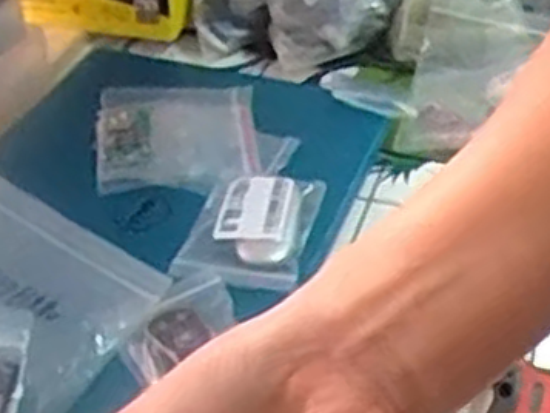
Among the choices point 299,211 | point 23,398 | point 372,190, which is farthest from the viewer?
point 372,190

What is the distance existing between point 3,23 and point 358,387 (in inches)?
19.45

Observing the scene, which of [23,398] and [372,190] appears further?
[372,190]

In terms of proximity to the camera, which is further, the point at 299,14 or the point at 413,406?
the point at 299,14

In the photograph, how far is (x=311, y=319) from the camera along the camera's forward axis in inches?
10.55

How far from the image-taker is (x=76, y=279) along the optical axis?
1.748 ft

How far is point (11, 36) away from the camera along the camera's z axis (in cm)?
69.3

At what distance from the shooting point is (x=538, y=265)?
27.9cm

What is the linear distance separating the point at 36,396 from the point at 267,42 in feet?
1.297

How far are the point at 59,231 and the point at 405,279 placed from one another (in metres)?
0.319

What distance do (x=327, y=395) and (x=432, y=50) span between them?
20.97 inches

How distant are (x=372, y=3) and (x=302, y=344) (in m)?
0.536

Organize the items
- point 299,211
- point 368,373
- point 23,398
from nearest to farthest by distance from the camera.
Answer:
point 368,373 < point 23,398 < point 299,211

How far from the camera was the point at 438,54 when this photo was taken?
2.469 feet

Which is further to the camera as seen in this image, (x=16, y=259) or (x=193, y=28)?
(x=193, y=28)

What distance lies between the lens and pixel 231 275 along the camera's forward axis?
1.826 feet

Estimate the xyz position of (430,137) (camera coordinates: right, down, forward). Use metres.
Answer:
(0.107, -0.047, 0.702)

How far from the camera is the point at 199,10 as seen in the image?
0.791 m

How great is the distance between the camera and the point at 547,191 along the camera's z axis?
283 millimetres

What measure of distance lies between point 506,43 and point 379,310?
1.752 ft

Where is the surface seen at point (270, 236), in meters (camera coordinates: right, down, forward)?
(-0.002, 0.017, 0.580)

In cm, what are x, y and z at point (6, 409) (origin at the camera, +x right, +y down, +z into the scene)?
(-12.5, 9.5, 48.4)

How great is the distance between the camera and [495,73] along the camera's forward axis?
0.750m
